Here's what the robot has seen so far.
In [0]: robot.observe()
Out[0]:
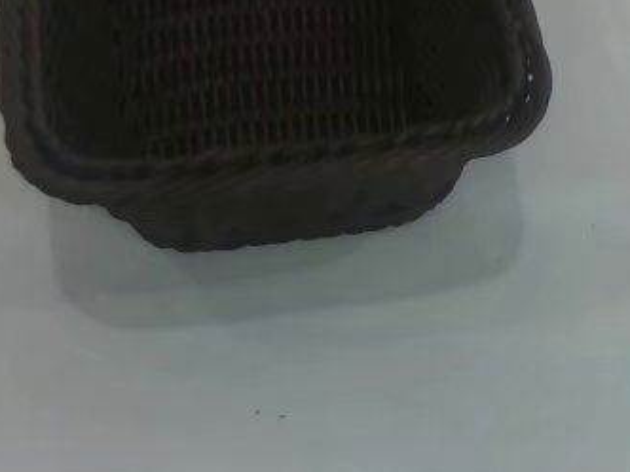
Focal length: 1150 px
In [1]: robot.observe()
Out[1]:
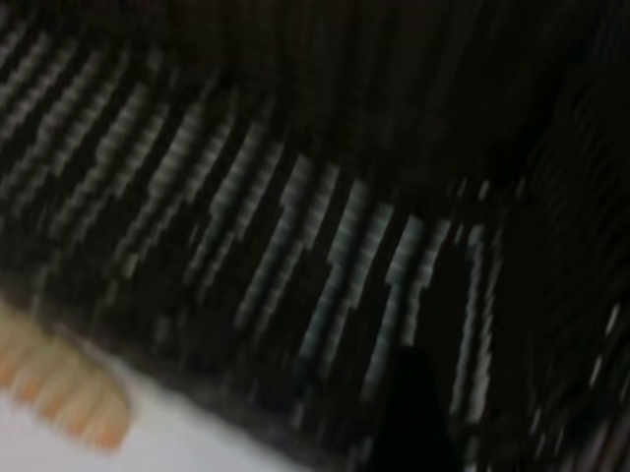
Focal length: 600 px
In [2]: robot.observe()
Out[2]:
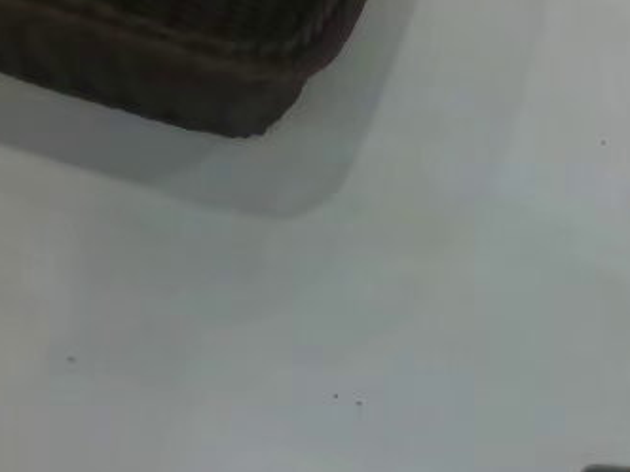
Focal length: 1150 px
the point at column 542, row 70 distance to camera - 55 centimeters
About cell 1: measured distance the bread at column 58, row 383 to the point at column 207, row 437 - 12 centimeters
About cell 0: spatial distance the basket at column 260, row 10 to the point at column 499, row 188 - 14 centimeters
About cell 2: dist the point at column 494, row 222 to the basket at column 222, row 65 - 15 centimeters
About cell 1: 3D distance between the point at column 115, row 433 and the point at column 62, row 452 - 7 centimeters
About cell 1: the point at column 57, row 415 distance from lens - 46 centimeters
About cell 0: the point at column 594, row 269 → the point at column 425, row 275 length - 7 centimeters
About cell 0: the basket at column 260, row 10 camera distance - 55 centimeters
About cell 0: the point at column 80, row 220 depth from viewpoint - 50 centimeters
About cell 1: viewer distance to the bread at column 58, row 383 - 44 centimeters
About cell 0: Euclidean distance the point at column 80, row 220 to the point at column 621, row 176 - 24 centimeters
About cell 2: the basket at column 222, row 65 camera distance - 43 centimeters
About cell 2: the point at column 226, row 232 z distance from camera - 50 centimeters
